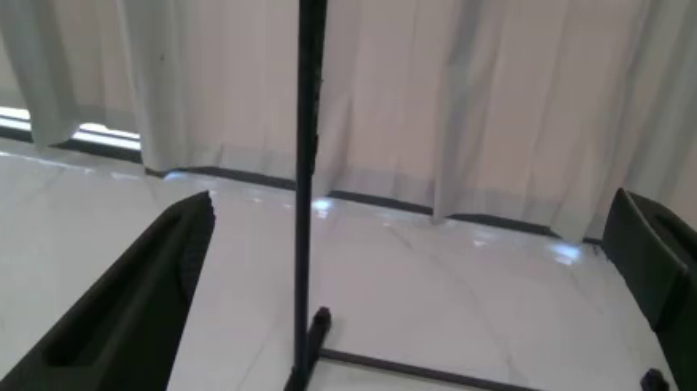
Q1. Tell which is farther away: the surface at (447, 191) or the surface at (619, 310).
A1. the surface at (447, 191)

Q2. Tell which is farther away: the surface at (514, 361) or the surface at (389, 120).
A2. the surface at (389, 120)

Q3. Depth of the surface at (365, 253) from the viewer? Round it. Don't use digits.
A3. five feet

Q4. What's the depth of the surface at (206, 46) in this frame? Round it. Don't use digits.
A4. five feet

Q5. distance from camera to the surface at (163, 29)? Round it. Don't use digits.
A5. five feet

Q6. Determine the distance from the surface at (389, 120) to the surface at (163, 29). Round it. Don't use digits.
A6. two feet

